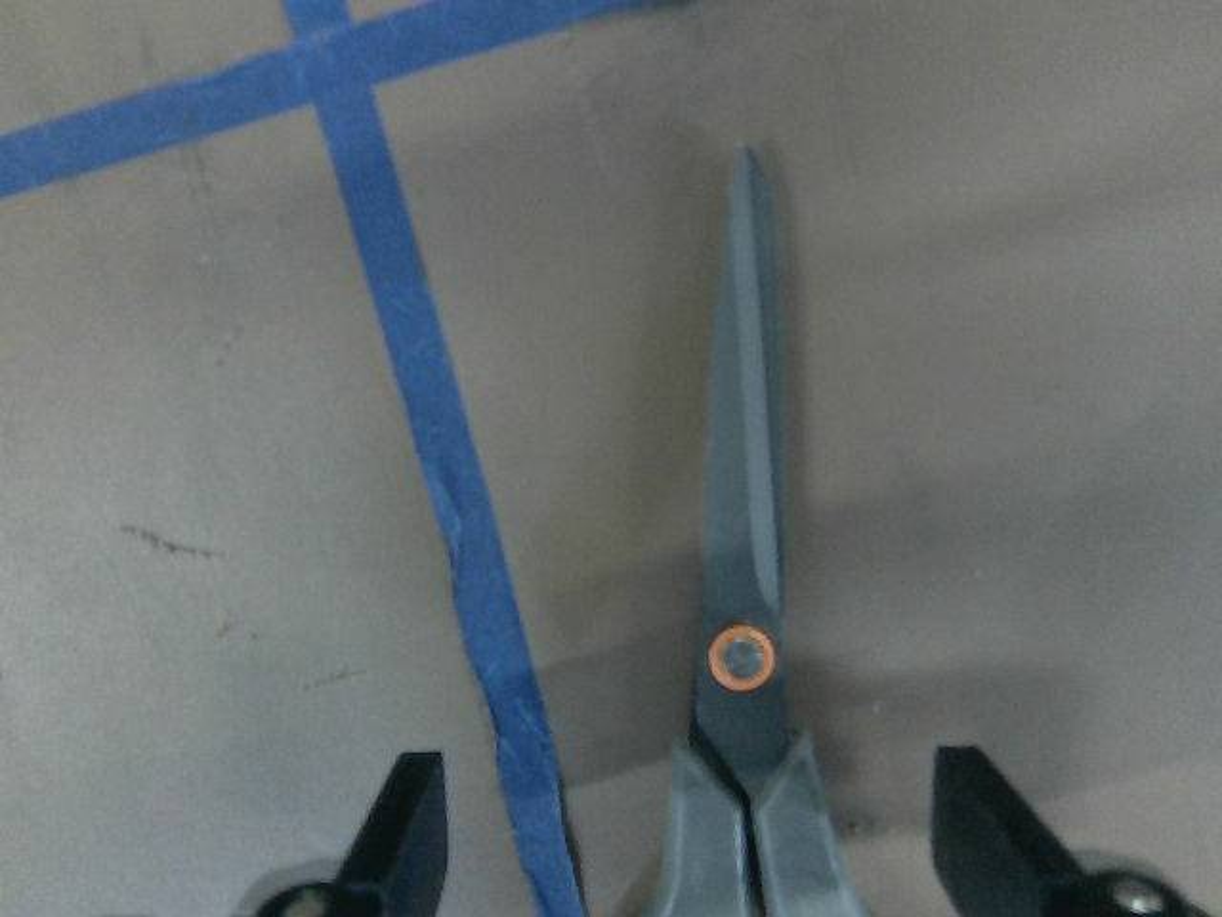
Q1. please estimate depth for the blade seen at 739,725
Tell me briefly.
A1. In camera coordinates, the blade seen at 739,725 has a depth of 15.0 centimeters.

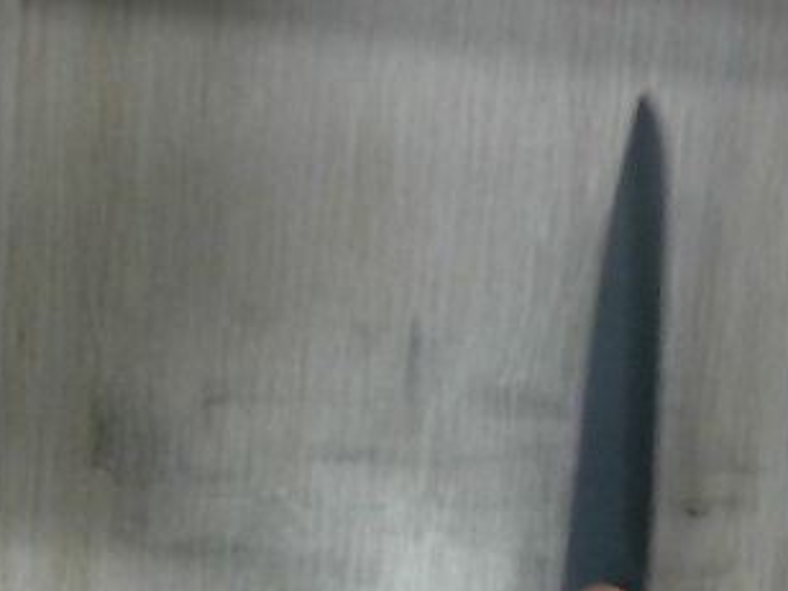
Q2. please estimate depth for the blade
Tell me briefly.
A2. In camera coordinates, the blade has a depth of 19.4 centimeters.

